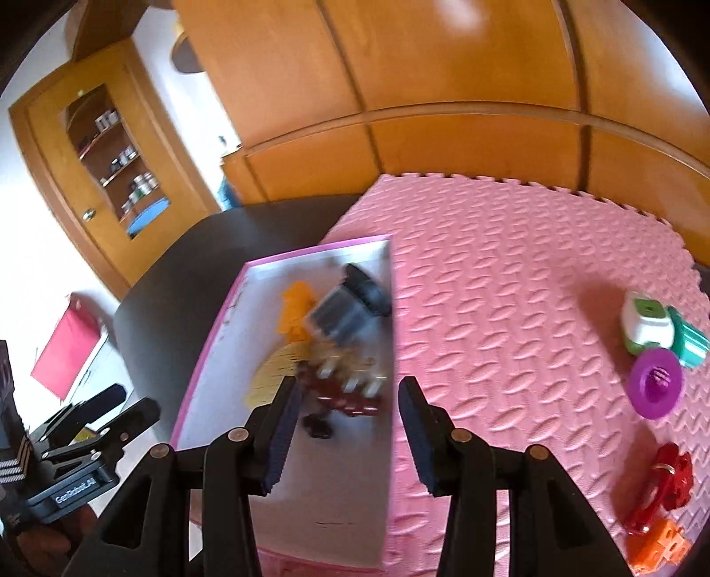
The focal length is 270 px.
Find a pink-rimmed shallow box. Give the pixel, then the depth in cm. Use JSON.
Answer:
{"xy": [209, 355], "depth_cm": 25.0}

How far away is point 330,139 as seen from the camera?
477 mm

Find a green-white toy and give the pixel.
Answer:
(646, 322)

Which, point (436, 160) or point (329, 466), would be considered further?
point (436, 160)

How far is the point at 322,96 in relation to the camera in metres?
0.400

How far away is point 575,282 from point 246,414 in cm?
34.3

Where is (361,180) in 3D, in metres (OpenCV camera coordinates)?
(0.026, -0.270, 0.526)

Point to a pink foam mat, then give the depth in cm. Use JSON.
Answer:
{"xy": [510, 275], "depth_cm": 23.8}

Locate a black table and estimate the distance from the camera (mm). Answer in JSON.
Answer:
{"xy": [178, 275], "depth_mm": 592}

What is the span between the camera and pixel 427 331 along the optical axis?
0.229 meters

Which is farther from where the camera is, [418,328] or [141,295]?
[141,295]

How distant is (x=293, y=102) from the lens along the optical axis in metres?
0.433

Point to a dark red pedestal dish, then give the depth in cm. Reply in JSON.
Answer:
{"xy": [342, 395], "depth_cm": 15.4}

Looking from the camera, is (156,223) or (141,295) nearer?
(141,295)

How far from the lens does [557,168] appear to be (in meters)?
0.294

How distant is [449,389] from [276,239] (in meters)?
0.428

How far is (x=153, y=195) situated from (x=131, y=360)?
2456 millimetres

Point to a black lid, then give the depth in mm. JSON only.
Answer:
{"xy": [367, 289], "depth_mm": 210}

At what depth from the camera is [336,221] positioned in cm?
46.5

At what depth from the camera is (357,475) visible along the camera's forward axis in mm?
162

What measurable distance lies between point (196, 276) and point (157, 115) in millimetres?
1708

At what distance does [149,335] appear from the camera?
1.487 feet

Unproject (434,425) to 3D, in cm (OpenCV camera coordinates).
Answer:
(2.8, 3.8, 8.1)
